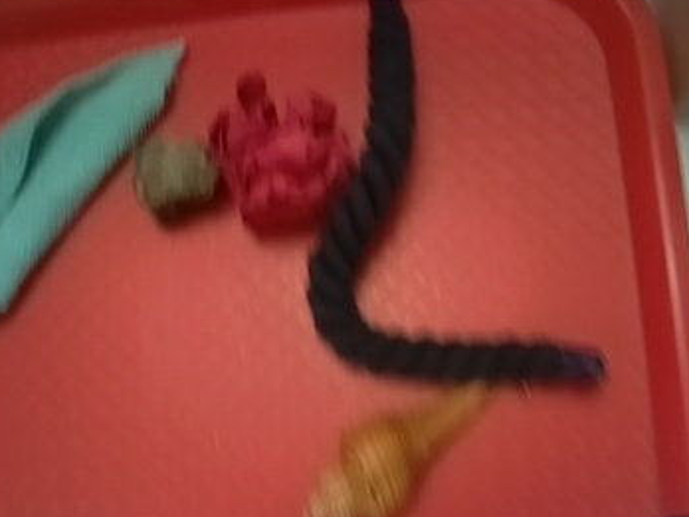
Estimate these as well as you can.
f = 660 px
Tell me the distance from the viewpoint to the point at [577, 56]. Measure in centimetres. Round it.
About 27 centimetres
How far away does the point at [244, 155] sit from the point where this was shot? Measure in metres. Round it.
About 0.24 metres
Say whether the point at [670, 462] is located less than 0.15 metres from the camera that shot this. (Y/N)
N
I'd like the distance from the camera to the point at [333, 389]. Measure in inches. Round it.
About 10 inches
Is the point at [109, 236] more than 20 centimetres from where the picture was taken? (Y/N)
Y
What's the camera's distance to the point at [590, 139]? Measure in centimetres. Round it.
About 26 centimetres
